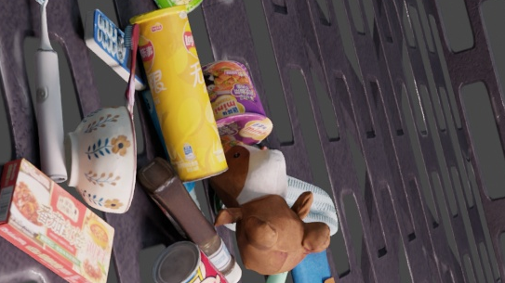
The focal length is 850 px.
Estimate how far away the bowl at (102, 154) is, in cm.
89.2
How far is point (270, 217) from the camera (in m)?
1.035
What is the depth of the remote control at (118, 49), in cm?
103.0
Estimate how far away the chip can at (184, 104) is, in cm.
105.6
